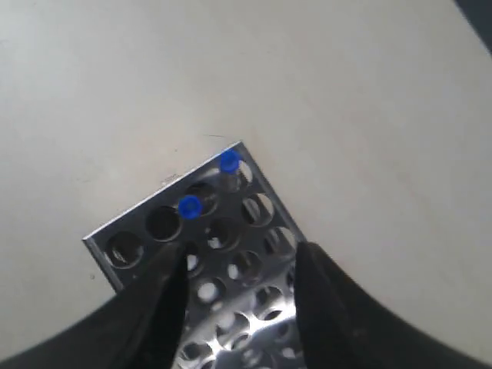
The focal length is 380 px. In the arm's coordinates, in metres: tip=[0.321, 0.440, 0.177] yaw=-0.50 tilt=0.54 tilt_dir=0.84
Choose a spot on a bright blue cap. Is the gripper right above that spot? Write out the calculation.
Bright blue cap: at (190, 207)
Spot straight below the gripper: (215, 251)
Gap right in the picture ≈ -0.017 m
Gap up in the picture ≈ 0.024 m
Picture right, in the arm's axes = (cos(yaw), sin(yaw)) = (cos(-0.50), sin(-0.50)) = (0.878, -0.479)
Picture up, in the arm's axes = (-sin(yaw), cos(yaw)) = (0.479, 0.878)
Move = gap right · picture right + gap up · picture up = -0.017 · (0.878, -0.479) + 0.024 · (0.479, 0.878) = (-0.003, 0.029) m
Goal = tip + move = (0.321, 0.440) + (-0.003, 0.029) = (0.318, 0.469) m
Distance to move = √((-0.003)² + 0.029²) = 0.029 m
Lined up (within 0.02 m)? 0.029 ≥ 0.02, so no
